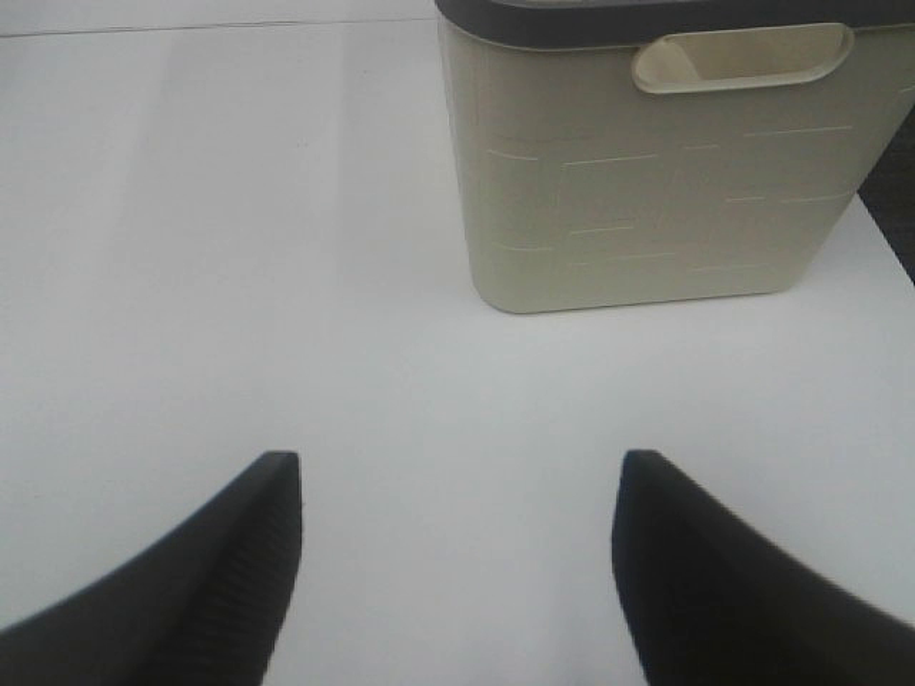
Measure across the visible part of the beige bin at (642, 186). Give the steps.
Actual span ≈ 22.0 cm
Edges: (455, 157), (879, 157)
Apparent span = 879 − 455 = 424 px
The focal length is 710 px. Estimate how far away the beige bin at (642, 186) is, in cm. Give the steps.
Depth = focal length × actual span ÷ apparent span = 710 × 22.0 ÷ 424 = 36.8 cm
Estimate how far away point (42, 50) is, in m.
0.666
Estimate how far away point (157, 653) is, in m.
0.065
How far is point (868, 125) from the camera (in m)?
0.353
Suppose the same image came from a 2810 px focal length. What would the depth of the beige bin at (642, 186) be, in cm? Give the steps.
Depth = focal length × actual span ÷ apparent span = 2810 × 22.0 ÷ 424 = 145.8 cm
